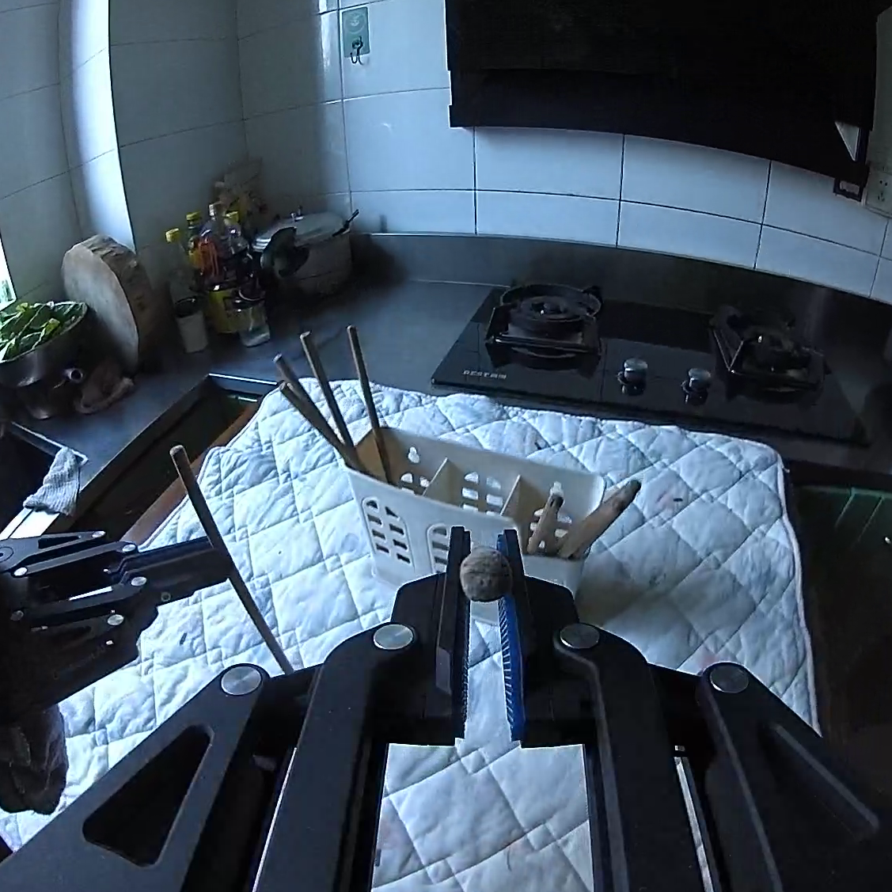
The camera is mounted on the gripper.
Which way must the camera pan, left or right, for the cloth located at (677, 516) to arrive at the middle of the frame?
Right

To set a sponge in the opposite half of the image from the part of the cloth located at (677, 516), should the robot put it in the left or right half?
Left

